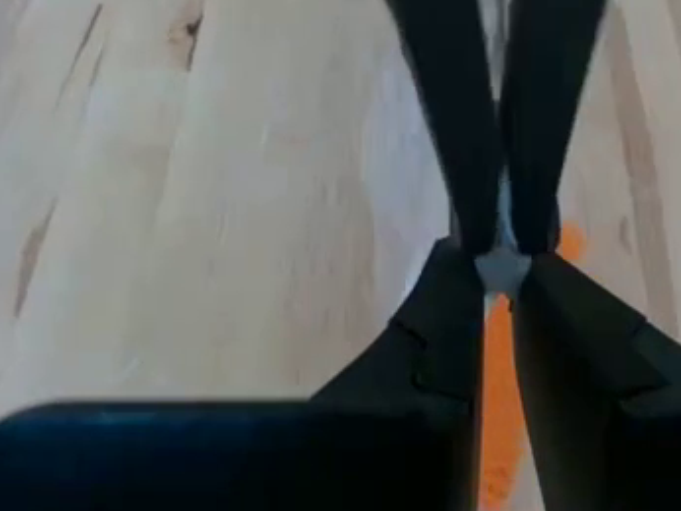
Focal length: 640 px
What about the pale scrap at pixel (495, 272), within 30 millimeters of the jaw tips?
yes
